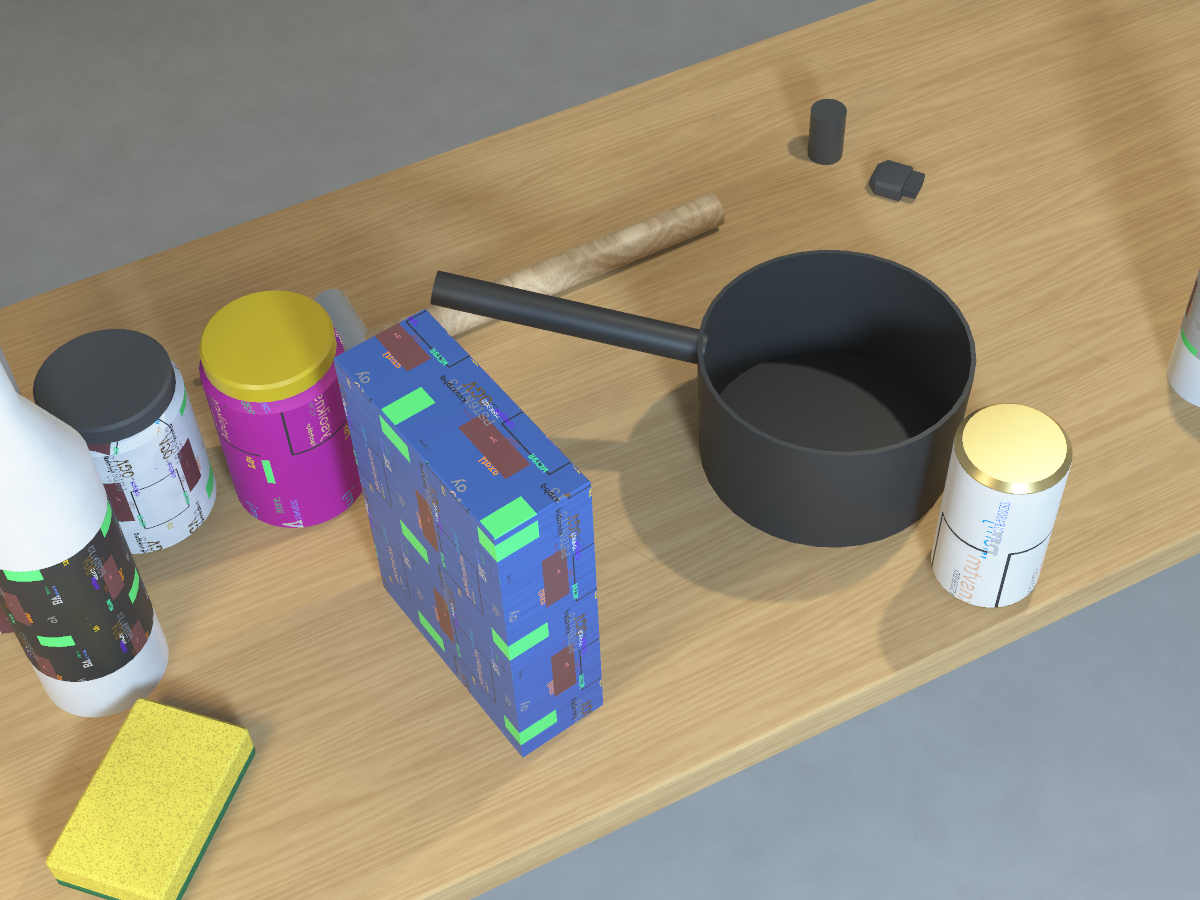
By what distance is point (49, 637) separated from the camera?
3.183ft

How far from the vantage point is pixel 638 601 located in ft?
3.54

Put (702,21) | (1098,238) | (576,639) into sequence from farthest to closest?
1. (702,21)
2. (1098,238)
3. (576,639)

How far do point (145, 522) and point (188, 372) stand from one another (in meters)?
0.16

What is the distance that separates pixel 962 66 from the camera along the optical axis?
4.551ft

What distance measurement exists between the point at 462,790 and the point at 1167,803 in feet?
3.37

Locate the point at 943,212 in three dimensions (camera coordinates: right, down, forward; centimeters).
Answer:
(25.1, -17.4, 128.4)

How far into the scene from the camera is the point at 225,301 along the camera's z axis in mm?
1249

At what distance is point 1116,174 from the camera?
1.30 meters

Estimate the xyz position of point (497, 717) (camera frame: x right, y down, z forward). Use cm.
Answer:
(-5.9, 15.4, 101.3)

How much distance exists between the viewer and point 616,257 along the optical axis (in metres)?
1.24

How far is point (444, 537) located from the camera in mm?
917

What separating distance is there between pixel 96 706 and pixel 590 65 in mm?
1687

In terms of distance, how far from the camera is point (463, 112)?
247.9 cm

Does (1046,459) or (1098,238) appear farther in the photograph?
(1098,238)

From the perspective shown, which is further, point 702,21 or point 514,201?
point 702,21

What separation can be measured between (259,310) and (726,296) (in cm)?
29.1
